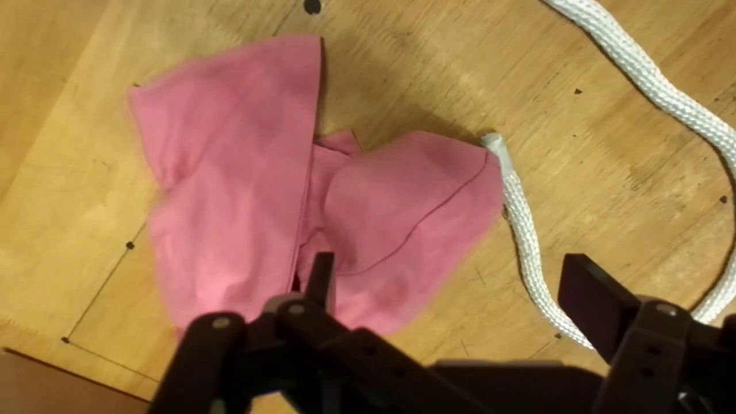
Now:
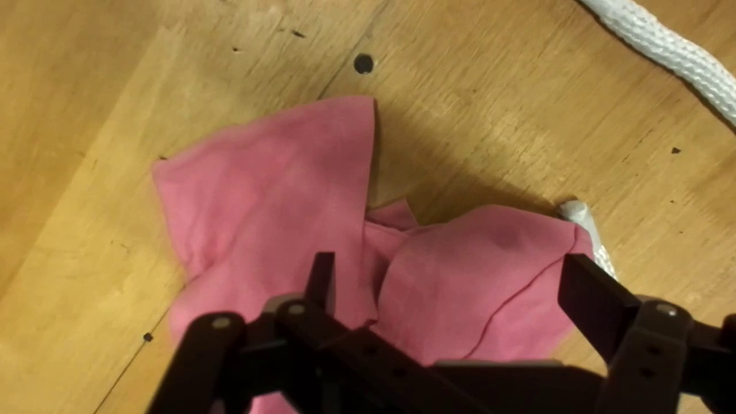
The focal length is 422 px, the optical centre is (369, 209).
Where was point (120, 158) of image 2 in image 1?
[98, 84]
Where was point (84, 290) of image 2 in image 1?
[71, 203]
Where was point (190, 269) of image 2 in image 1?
[164, 185]
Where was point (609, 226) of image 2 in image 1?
[522, 156]
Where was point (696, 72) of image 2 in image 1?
[591, 23]
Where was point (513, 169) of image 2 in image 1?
[441, 104]
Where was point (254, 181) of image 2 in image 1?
[218, 108]
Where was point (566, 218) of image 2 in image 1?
[482, 146]
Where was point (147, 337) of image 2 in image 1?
[129, 245]
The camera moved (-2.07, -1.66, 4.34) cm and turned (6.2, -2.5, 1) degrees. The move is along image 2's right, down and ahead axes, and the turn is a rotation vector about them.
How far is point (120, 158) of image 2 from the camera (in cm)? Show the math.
Same point in image 1: (98, 84)
Lens distortion: small
With the camera's turn undone = (98, 84) rotated by (-6.2, 2.5, -1) degrees = (128, 139)
Shift in y = 139 − 158 = -19 px
Pixels from centre = 139 − 209 = -70 px
Depth = (focal length × move down − pixels from centre × move ahead) ÷ shift = (422 × (-1.66) − (-70) × 4.34) ÷ (-19) = (-700.52 − (-303.8)) ÷ (-19) = -396.72 ÷ (-19) = 20.9 cm
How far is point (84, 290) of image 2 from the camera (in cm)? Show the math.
Same point in image 1: (71, 203)
Lens distortion: small
With the camera's turn undone = (71, 203) rotated by (-6.2, 2.5, -1) degrees = (97, 253)
Shift in y = 253 − 290 = -37 px
Pixels from centre = 253 − 209 = 44 px
Depth = (focal length × move down − pixels from centre × move ahead) ÷ shift = (422 × (-1.66) − 44 × 4.34) ÷ (-37) = (-700.52 − 190.96) ÷ (-37) = -891.48 ÷ (-37) = 24.1 cm
